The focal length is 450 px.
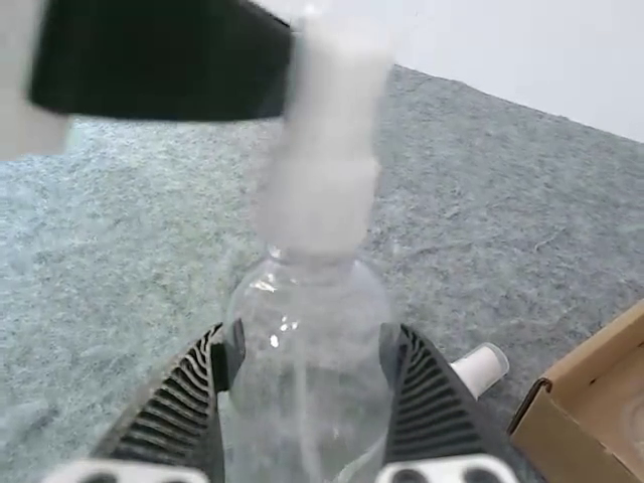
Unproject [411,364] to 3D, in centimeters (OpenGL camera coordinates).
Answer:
(1.9, -2.9, -10.9)

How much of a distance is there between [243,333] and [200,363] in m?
0.016

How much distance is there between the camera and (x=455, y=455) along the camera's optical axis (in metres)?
0.081

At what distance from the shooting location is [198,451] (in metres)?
0.086

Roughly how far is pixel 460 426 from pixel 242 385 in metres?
0.060

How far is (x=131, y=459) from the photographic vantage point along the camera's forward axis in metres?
0.078

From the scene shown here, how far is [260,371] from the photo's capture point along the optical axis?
0.402 ft

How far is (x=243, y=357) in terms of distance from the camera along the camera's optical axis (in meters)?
0.121

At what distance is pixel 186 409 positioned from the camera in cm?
9.4

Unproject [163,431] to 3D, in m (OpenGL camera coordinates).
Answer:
(-0.032, -0.036, -0.087)

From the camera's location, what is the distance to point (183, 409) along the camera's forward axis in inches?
3.69

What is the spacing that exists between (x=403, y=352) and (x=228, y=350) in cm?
4.6

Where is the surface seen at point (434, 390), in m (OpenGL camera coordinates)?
(0.022, -0.032, -0.098)

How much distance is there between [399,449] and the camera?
0.284ft

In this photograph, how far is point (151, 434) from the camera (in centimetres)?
8.5
